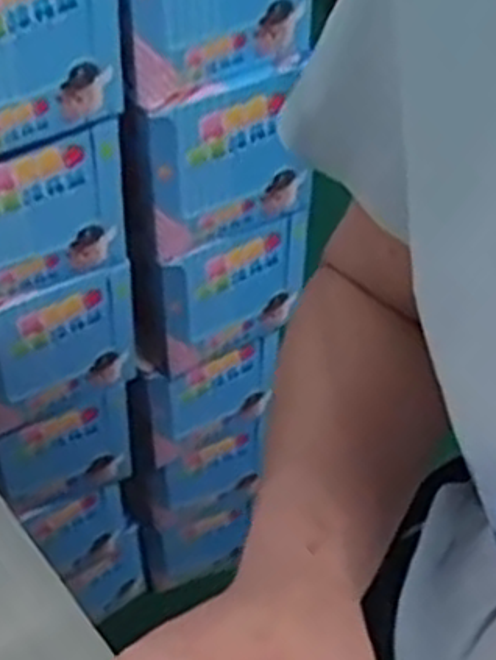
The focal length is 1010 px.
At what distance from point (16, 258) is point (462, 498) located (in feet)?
1.393

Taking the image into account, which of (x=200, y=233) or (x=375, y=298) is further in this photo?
(x=200, y=233)

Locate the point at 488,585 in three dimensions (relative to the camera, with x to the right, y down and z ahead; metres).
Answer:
(0.100, 0.106, 0.414)

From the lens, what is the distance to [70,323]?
841 millimetres

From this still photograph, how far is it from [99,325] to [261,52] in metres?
0.251

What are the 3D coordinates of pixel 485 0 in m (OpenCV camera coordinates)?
(0.059, -0.081, 0.272)

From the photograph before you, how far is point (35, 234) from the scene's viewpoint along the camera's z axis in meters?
0.773

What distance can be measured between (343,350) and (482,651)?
13.1 centimetres

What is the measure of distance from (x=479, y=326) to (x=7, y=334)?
57.4 cm

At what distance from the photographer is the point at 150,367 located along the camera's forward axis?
0.926 m

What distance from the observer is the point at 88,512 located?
1.022 meters

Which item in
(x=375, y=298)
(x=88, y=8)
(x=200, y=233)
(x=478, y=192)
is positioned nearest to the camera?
(x=478, y=192)

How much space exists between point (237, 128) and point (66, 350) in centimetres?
22.8

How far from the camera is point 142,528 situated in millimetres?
1097

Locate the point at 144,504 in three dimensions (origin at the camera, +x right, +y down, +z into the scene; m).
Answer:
(-0.111, 0.187, 1.068)

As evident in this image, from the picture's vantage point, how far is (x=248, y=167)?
0.829 meters

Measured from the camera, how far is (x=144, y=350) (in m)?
0.921

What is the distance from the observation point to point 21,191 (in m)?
0.749

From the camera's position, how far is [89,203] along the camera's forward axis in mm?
783

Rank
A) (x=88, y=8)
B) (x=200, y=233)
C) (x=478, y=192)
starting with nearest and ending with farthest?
(x=478, y=192) < (x=88, y=8) < (x=200, y=233)

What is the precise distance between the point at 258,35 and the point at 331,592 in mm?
578

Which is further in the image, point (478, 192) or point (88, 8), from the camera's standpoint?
point (88, 8)
